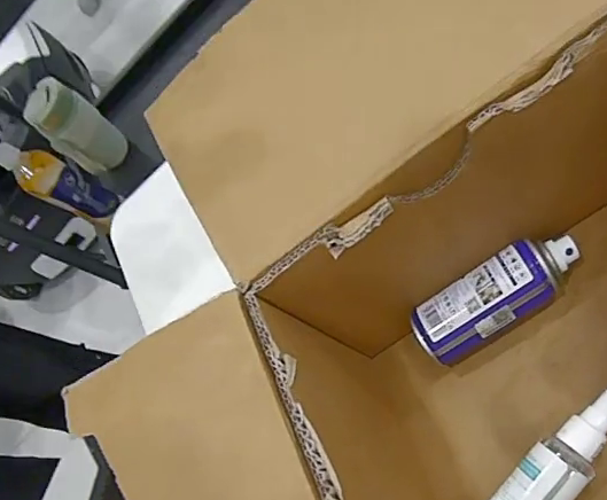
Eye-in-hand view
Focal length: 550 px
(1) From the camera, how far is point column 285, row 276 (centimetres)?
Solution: 30.3cm or so.
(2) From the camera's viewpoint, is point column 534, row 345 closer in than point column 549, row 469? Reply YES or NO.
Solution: NO
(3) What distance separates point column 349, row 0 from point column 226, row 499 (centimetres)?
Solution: I'd say 25.7cm.
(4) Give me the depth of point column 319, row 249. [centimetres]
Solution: About 29.8cm.
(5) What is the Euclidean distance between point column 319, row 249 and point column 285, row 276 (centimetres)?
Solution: roughly 2.4cm
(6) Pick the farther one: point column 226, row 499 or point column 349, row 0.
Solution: point column 349, row 0
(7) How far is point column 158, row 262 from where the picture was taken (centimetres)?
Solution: Around 57.0cm.
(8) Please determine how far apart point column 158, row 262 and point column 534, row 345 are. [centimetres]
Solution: Roughly 36.4cm in a straight line.
